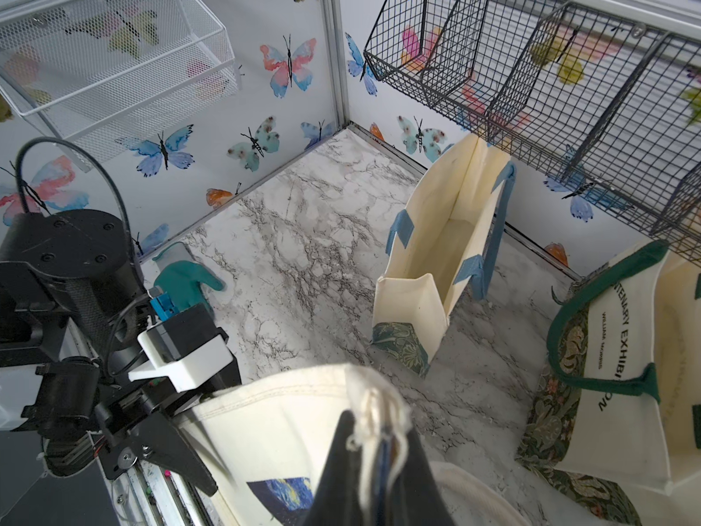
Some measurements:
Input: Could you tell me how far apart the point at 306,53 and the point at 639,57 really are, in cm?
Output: ~63.5 cm.
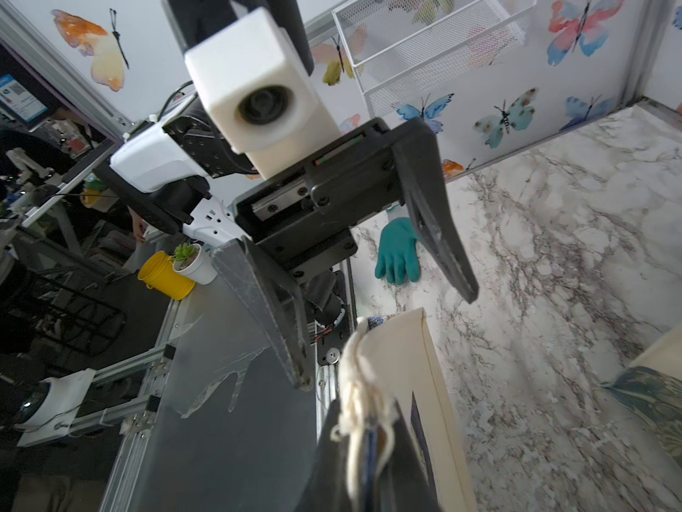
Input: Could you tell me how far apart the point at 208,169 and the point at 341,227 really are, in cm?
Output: ~18.2 cm.
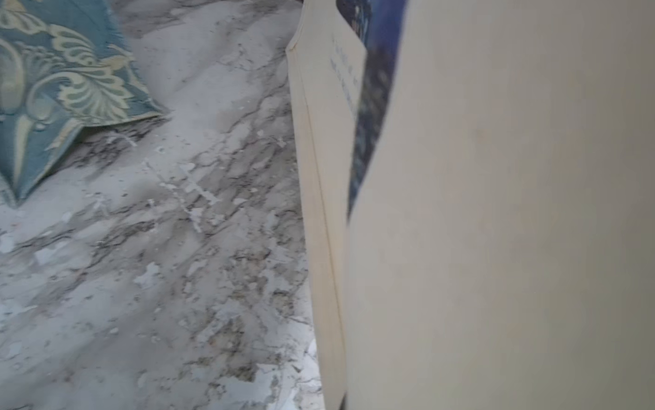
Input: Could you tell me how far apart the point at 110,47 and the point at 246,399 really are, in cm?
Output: ~21.9 cm.
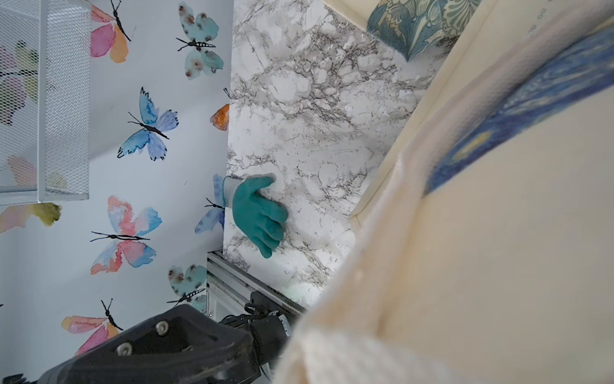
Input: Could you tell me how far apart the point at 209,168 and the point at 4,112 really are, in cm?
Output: ~35.5 cm.
